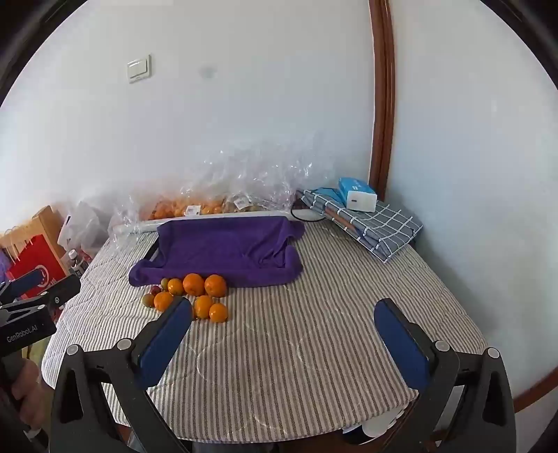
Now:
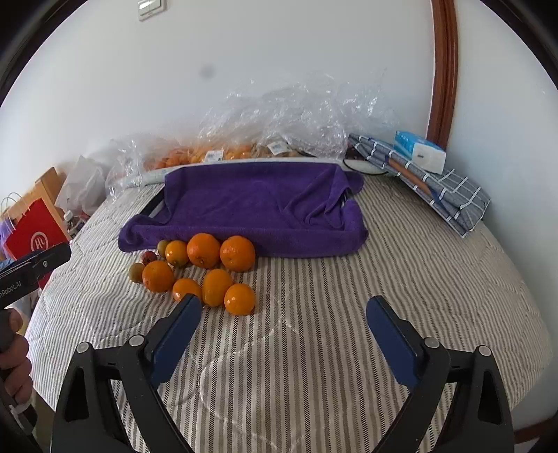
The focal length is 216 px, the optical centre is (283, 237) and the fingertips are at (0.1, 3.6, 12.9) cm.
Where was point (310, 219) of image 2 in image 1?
[262, 261]
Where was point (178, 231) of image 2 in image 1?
[174, 272]
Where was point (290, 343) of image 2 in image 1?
[249, 336]
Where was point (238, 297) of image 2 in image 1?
[217, 311]
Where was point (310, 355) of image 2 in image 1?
[261, 342]
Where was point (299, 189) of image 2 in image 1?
[256, 238]
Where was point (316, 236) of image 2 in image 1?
[265, 272]
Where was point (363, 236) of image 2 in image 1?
[298, 270]
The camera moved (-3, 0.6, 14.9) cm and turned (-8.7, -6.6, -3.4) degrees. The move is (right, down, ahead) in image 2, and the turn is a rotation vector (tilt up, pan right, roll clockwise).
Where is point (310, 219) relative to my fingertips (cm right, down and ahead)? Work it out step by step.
Same point in image 1: (262, 261)
Lens distortion: small
Without the rotation = (262, 261) rotated by (8.7, 6.6, 3.4) degrees = (287, 228)
Parallax in x = 287 - 310 = -23 px
Pixels from centre = 287 - 283 = 4 px
Depth = (focal length * move right - pixels from centre * move ahead) / parallax = (216 * (-3) - 4 * 14.9) / (-23) = (-648 - 59.6) / (-23) = -707.6 / (-23) = 30.8 cm
Right of the camera = (x - centre x) * depth / focal length = (310 - 283) * 30.8 / 216 = 3.9 cm
Down from the camera = (y - centre y) * depth / focal length = (219 - 237) * 30.8 / 216 = -2.6 cm
Offset = (right, down, depth) - fingertips = (3.9, -2.6, 30.8) - (0.1, 3.6, 12.9) = (3.8, -6.2, 17.9) cm
Is that point where the fingertips would close? no
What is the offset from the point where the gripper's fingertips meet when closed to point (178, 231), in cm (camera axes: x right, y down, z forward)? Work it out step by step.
Same point in image 1: (174, 272)
Lens distortion: too large to triangulate
Depth by eye: about 26.0 cm
Right of the camera: about -13.9 cm
Down from the camera: about -0.7 cm
Offset = (right, down, depth) - fingertips = (-13.9, -0.7, 26.0) - (0.1, 3.6, 12.9) = (-14.0, -4.3, 13.1) cm
Is that point where the fingertips would close? no
